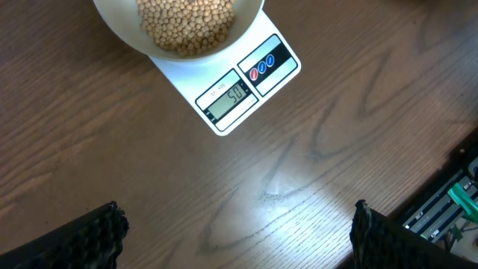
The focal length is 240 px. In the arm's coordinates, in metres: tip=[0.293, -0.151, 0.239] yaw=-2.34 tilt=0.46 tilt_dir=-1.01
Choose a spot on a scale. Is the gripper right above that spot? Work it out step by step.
Scale: at (243, 86)
Where the gripper would land: (219, 157)
Gap right in the picture ≈ 0.030 m
Gap up in the picture ≈ 0.096 m
Picture right, in the arm's axes = (cos(yaw), sin(yaw)) = (cos(-2.34), sin(-2.34)) = (-0.696, -0.718)
Picture up, in the arm's axes = (-sin(yaw), cos(yaw)) = (0.718, -0.696)
Move = gap right × picture right + gap up × picture up = 0.030 × (-0.696, -0.718) + 0.096 × (0.718, -0.696) = (0.048, -0.088) m
Target = tip + move = (0.293, -0.151) + (0.048, -0.088) = (0.341, -0.239) m
Distance to move = √(0.048² + (-0.088)²) = 0.100 m
Lined up (within 0.02 m)? 0.100 ≥ 0.02, so no
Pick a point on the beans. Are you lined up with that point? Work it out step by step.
Beans: at (187, 23)
Where the gripper would land: (219, 157)
Gap right in the picture ≈ -0.039 m
Gap up in the picture ≈ 0.161 m
Picture right, in the arm's axes = (cos(yaw), sin(yaw)) = (cos(-2.34), sin(-2.34)) = (-0.696, -0.718)
Picture up, in the arm's axes = (-sin(yaw), cos(yaw)) = (0.718, -0.696)
Move = gap right × picture right + gap up × picture up = -0.039 × (-0.696, -0.718) + 0.161 × (0.718, -0.696) = (0.143, -0.084) m
Target = tip + move = (0.293, -0.151) + (0.143, -0.084) = (0.436, -0.235) m
Distance to move = √(0.143² + (-0.084)²) = 0.166 m
Lined up (within 0.02 m)? 0.166 ≥ 0.02, so no
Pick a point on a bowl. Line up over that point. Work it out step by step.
Bowl: at (128, 33)
Where the gripper would land: (219, 157)
Gap right in the picture ≈ -0.096 m
Gap up in the picture ≈ 0.134 m
Picture right, in the arm's axes = (cos(yaw), sin(yaw)) = (cos(-2.34), sin(-2.34)) = (-0.696, -0.718)
Picture up, in the arm's axes = (-sin(yaw), cos(yaw)) = (0.718, -0.696)
Move = gap right × picture right + gap up × picture up = -0.096 × (-0.696, -0.718) + 0.134 × (0.718, -0.696) = (0.163, -0.024) m
Target = tip + move = (0.293, -0.151) + (0.163, -0.024) = (0.456, -0.175) m
Distance to move = √(0.163² + (-0.024)²) = 0.165 m
Lined up already (within 0.02 m)? 0.165 ≥ 0.02, so no
